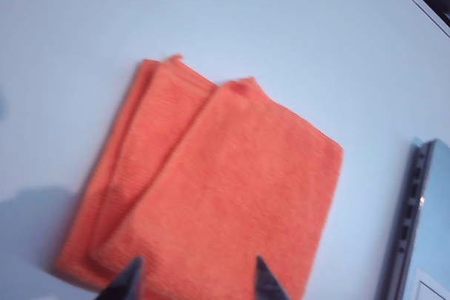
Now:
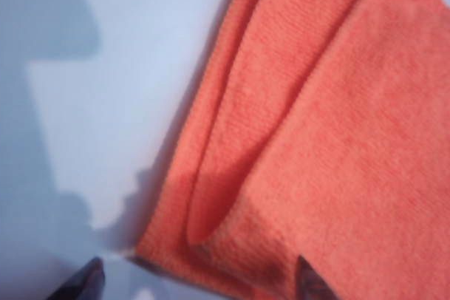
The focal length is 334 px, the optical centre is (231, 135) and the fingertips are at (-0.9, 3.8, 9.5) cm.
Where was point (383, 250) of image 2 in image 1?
[230, 258]
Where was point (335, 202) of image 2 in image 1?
[194, 226]
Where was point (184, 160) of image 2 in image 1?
[90, 205]
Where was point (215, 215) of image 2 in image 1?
[107, 234]
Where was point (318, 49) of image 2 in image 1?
[182, 131]
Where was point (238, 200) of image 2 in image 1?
[122, 225]
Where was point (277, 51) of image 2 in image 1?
[154, 133]
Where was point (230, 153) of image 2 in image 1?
[120, 198]
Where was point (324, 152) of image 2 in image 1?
[187, 195]
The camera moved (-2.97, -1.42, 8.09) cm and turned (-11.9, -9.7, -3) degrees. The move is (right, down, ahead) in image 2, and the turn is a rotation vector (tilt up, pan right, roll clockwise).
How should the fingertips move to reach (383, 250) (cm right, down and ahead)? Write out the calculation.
In image 1: (230, 258)
Lens distortion: small
Corrected for the turn = (230, 258) rotated by (11.9, 9.7, 3) degrees = (281, 186)
Parallax in x = 281 − 383 = -102 px
Pixels from centre = 281 − 231 = 50 px
Depth = (focal length × move right − pixels from centre × move ahead) / parallax = (334 × (-2.97) − 50 × 8.09) / (-102) = (-991.98 − 404.5) / (-102) = -1396.48 / (-102) = 13.7 cm
Right of the camera = (x − centre x) × depth / focal length = (383 − 231) × 13.7 / 334 = 6.2 cm
Down from the camera = (y − centre y) × depth / focal length = (250 − 135) × 13.7 / 334 = 4.7 cm
From the fingertips = (right, down, depth) − fingertips = (6.2, 4.7, 13.7) − (-0.9, 3.8, 9.5) = (7.1, 0.9, 4.2) cm
Would closing now pinch that exact spot? no
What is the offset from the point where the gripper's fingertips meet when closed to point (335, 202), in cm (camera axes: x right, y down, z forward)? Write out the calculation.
In image 1: (194, 226)
Lens distortion: small
Corrected for the turn = (194, 226) rotated by (11.9, 9.7, 3) degrees = (248, 154)
Parallax in x = 248 − 335 = -87 px
Pixels from centre = 248 − 231 = 17 px
Depth = (focal length × move right − pixels from centre × move ahead) / parallax = (334 × (-2.97) − 17 × 8.09) / (-87) = (-991.98 − 137.53) / (-87) = -1129.51 / (-87) = 13.0 cm
Right of the camera = (x − centre x) × depth / focal length = (335 − 231) × 13.0 / 334 = 4.0 cm
Down from the camera = (y − centre y) × depth / focal length = (202 − 135) × 13.0 / 334 = 2.6 cm
From the fingertips = (right, down, depth) − fingertips = (4.0, 2.6, 13.0) − (-0.9, 3.8, 9.5) = (4.9, -1.2, 3.5) cm
Would closing now pinch that exact spot? no
